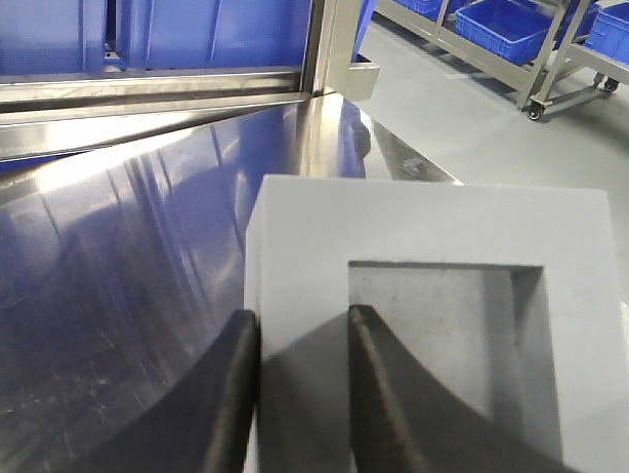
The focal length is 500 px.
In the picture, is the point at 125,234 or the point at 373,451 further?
the point at 125,234

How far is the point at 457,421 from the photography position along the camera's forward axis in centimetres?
7.7

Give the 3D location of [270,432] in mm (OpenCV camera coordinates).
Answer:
(-10, 42, 112)

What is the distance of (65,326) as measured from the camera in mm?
423

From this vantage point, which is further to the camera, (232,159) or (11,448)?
(232,159)

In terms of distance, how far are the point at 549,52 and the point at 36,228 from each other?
247.1 cm

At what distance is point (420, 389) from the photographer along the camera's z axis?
8.7 centimetres

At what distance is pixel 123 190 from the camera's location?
0.567 m

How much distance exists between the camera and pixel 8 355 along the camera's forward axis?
1.303 ft

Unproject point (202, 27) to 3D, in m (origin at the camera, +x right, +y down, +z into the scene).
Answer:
(-0.160, -0.298, 0.710)

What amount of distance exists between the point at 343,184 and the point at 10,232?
48.0cm

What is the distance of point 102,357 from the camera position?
0.408m

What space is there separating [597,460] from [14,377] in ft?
1.299

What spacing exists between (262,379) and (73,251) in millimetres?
435

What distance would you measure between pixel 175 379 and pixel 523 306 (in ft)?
1.080

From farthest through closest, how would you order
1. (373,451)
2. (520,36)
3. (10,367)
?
(520,36) > (10,367) > (373,451)

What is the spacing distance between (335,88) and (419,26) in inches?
96.24

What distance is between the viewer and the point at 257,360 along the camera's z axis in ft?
0.378

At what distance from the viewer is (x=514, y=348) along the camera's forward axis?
13.8cm

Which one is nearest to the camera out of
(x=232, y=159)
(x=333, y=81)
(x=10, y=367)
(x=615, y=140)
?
(x=10, y=367)

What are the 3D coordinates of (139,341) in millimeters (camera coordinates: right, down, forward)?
(-145, 87, 424)

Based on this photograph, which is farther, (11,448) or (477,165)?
(477,165)

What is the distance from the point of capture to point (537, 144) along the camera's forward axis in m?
2.366
